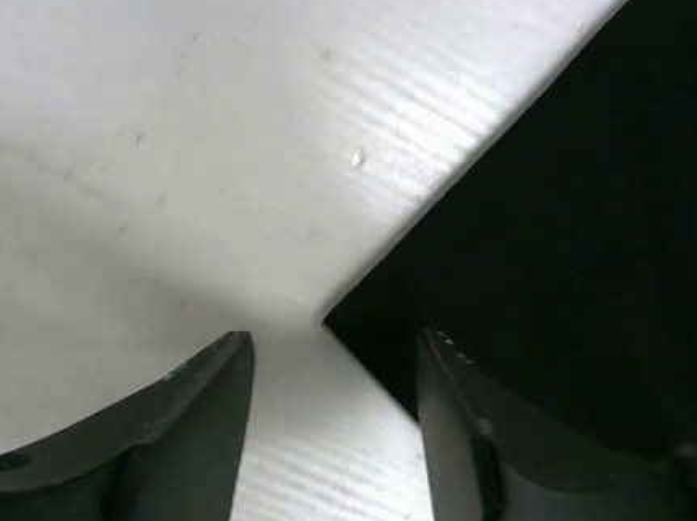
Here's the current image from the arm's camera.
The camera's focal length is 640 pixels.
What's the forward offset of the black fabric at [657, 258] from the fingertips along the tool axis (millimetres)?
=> Roughly 32 millimetres.
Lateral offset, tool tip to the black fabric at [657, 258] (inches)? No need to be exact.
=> Roughly 4 inches right.
